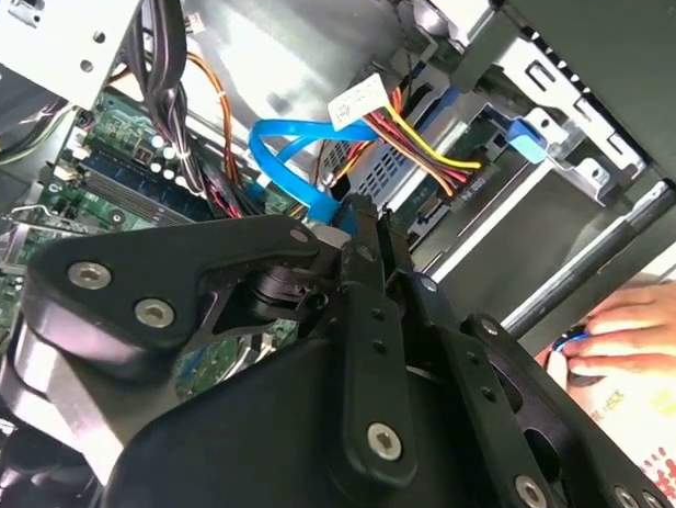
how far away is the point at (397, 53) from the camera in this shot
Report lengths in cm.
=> Its depth is about 28.4 cm.
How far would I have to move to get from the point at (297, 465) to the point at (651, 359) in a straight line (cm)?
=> About 46.0 cm apart.
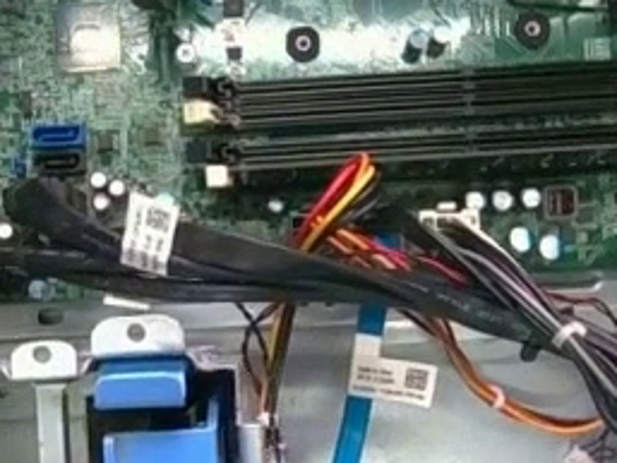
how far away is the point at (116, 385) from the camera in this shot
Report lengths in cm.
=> Its depth is about 16.8 cm.
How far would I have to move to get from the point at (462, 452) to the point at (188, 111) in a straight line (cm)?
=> About 14.8 cm apart.
